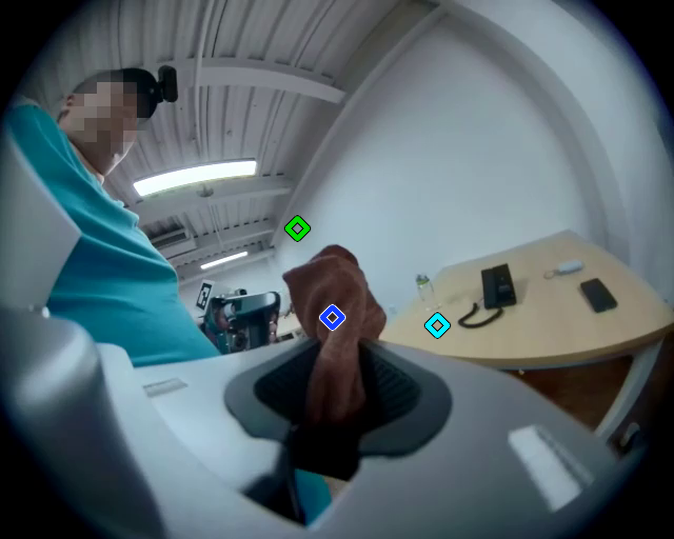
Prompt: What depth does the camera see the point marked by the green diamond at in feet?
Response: approx. 10.2 ft

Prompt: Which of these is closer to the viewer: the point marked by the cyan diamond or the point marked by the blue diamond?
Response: the point marked by the blue diamond

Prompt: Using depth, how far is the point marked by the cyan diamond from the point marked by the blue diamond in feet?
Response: approx. 2.0 ft

